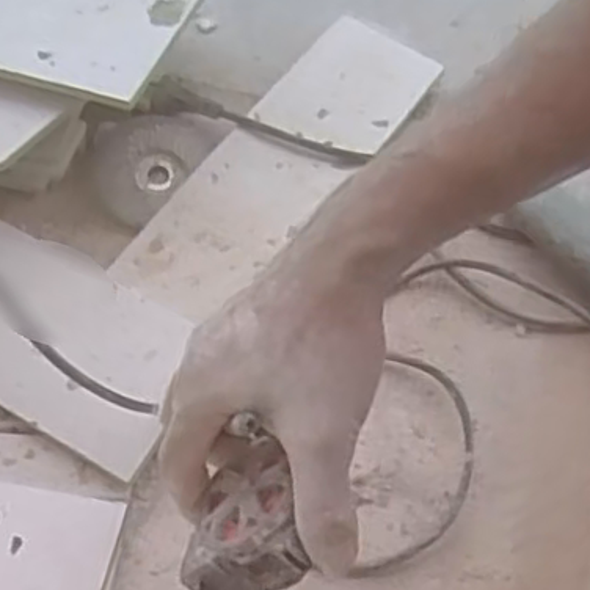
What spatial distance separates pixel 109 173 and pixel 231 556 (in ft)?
1.28

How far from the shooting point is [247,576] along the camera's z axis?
0.40 meters

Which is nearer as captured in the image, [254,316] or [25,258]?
[254,316]

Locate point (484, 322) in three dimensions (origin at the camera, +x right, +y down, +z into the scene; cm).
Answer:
(13.0, 1.9, 65.3)

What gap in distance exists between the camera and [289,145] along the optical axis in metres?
0.72

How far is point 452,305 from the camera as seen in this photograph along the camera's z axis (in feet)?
2.15

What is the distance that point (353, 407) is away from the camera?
0.37 meters

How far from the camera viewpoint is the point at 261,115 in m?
0.72

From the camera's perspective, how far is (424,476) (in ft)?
1.99

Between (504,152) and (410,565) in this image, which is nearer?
(504,152)

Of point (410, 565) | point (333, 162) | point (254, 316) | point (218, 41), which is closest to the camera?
point (254, 316)

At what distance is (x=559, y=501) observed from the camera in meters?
0.60

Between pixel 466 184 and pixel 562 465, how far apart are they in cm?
30.7

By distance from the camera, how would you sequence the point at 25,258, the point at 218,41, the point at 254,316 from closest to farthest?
1. the point at 254,316
2. the point at 25,258
3. the point at 218,41

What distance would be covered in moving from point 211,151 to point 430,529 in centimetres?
32.2

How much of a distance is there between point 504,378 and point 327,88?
0.27 meters

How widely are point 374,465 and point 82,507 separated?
7.95 inches

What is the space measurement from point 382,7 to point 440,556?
0.49 meters

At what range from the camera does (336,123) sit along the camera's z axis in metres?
0.73

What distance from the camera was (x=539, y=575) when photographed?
575mm

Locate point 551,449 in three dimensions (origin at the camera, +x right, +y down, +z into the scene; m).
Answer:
(0.166, 0.099, 0.614)

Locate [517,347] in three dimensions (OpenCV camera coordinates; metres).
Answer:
(0.151, 0.035, 0.646)

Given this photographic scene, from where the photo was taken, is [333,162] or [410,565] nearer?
[410,565]
